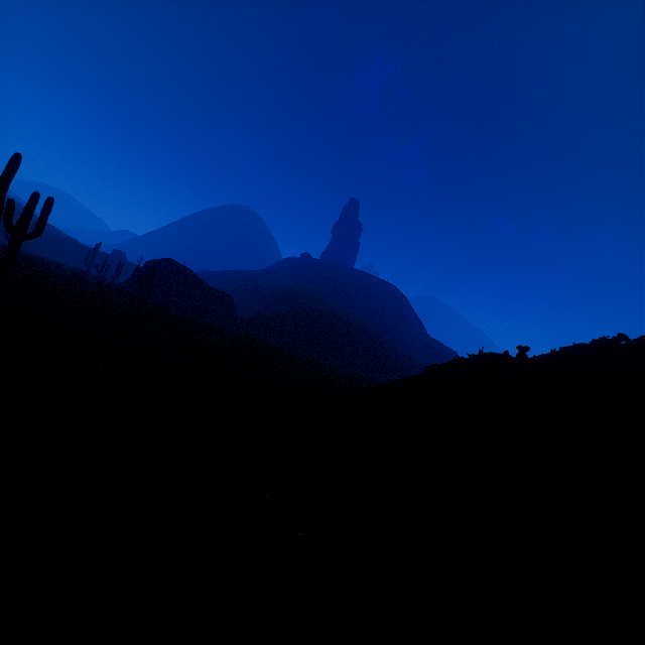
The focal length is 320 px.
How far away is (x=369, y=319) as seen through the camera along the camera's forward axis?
208 ft

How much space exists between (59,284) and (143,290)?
29.6 ft

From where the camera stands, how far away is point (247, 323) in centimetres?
3475

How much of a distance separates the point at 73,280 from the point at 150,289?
4.70 m

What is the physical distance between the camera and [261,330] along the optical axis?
3406 centimetres

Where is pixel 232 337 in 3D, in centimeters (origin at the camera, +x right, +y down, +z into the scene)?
(-590, 96, 2109)

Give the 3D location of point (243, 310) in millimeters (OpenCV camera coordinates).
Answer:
(-13577, -1989, 55344)

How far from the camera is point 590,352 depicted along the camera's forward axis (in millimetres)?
11578

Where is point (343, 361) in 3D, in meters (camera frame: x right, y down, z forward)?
(2.22, 4.18, 34.72)

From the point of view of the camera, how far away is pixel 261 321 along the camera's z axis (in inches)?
1411

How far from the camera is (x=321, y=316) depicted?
42594 millimetres

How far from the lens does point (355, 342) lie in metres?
41.4

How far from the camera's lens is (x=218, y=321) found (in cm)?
3306

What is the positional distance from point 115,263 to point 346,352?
5701cm

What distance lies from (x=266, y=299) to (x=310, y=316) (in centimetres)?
1656

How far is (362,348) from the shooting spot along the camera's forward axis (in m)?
40.9
